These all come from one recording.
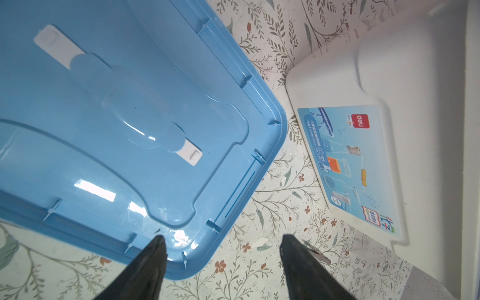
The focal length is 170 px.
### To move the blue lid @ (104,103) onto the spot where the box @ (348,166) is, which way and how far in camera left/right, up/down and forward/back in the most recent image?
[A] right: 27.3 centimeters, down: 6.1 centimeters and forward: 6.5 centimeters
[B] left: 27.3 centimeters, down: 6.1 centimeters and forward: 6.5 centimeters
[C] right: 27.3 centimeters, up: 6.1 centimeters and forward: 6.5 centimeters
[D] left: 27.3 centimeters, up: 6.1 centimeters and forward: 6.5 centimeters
A

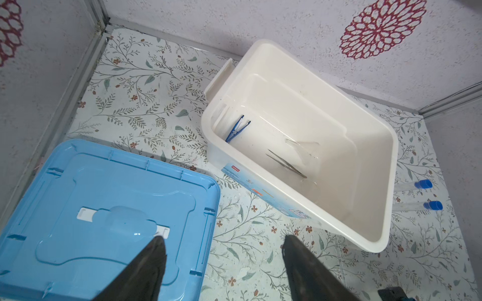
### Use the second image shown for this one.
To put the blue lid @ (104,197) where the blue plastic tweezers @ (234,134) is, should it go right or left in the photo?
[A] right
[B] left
A

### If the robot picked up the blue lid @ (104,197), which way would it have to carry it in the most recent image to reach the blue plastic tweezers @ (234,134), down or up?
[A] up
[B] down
A

